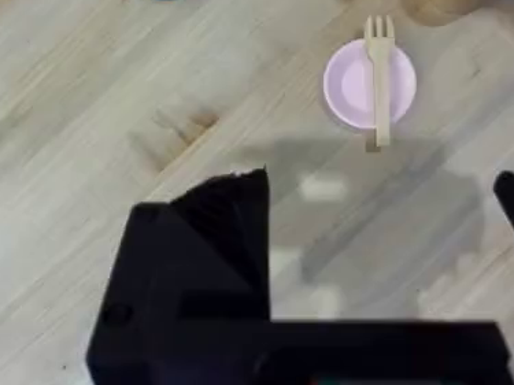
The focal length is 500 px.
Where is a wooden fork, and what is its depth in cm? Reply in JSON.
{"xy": [378, 78], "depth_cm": 43.0}
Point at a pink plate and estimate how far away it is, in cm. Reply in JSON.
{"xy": [352, 87], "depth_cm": 43.9}
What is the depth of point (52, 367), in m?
0.442
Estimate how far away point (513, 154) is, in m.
0.428
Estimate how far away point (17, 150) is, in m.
0.462
